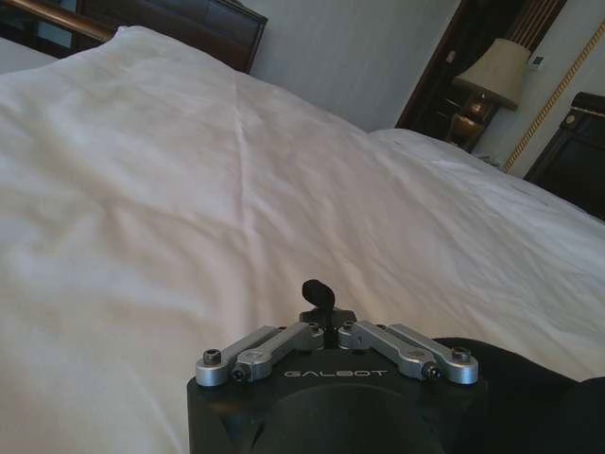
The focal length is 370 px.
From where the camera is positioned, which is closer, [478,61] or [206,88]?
[206,88]

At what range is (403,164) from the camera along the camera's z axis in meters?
0.97

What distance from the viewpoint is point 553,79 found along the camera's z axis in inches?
87.39

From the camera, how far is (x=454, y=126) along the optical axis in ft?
8.13

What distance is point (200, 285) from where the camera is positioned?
0.769ft

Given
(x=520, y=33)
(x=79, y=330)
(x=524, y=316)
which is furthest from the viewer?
(x=520, y=33)

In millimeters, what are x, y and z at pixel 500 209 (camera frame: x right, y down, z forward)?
(538, -63, 1021)

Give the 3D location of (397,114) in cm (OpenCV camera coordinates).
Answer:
(91.7, -116.2, 368.1)

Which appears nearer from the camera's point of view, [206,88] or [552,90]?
[206,88]

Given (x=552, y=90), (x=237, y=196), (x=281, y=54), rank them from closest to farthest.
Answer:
(x=237, y=196) → (x=552, y=90) → (x=281, y=54)

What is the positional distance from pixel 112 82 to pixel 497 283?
2.123 ft

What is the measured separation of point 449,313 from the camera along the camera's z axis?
0.38 metres

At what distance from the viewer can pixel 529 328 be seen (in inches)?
17.37

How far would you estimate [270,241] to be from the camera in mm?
321

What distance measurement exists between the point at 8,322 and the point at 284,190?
0.30m

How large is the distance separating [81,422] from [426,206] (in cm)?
66.8

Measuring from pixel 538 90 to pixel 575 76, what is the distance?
20.9 centimetres

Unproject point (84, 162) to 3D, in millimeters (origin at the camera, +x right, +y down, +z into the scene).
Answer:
(-191, -61, 321)

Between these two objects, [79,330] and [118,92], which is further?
[118,92]

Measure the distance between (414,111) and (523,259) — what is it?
3155mm

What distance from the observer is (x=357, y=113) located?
3586 mm

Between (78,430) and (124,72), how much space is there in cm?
69.0

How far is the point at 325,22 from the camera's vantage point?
313.8 cm
